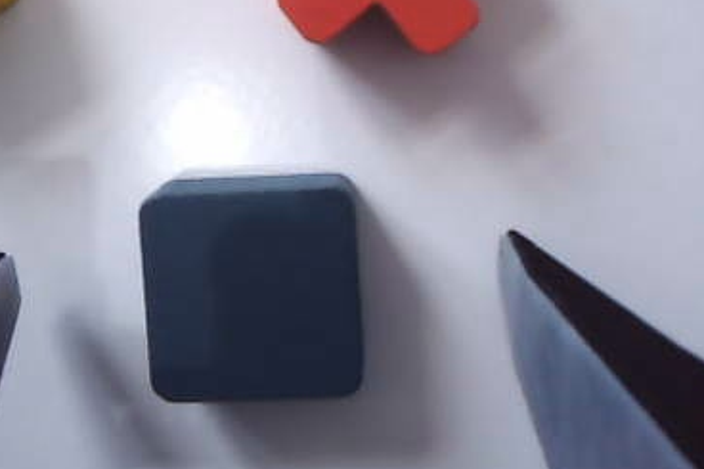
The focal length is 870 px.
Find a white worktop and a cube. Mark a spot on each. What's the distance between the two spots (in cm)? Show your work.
White worktop: pixel (678, 136), depth ~ 13.6 cm
Cube: pixel (251, 284), depth ~ 12.9 cm
Gap in the image plane ~ 7.0 cm
Depth gap = 13.6 - 12.9 = 0.7 cm
Straight-line distance = sqrt(gap in the image plane**2 + depth gap**2) = sqrt(7.0**2 + 0.7**2) = 7.0 cm
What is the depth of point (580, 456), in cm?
8.9
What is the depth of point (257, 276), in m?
0.129
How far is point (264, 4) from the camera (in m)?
0.138
